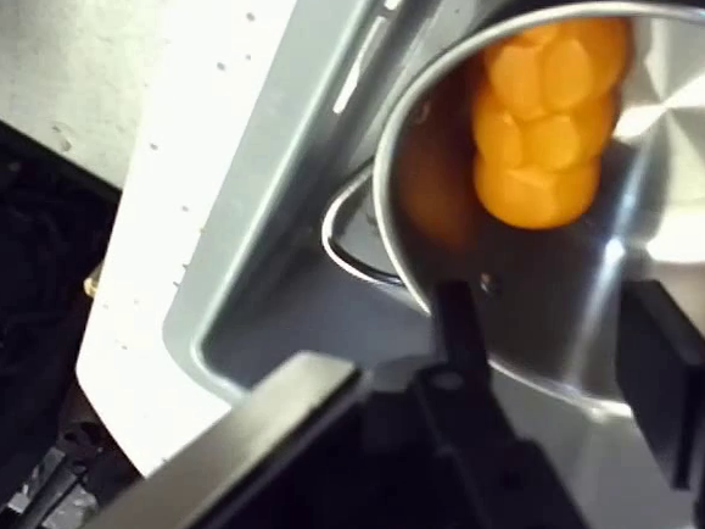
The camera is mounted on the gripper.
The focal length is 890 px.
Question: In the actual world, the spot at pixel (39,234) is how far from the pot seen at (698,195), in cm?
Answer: 113.7 cm

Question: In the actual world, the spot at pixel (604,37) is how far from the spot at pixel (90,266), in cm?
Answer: 112.7 cm

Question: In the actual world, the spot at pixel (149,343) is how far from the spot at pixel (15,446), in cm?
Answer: 84.9 cm

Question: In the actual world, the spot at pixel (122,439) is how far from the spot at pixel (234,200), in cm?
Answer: 19.2 cm

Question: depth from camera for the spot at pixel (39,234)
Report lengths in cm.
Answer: 125.7 cm

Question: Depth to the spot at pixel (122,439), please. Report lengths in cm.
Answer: 42.1 cm

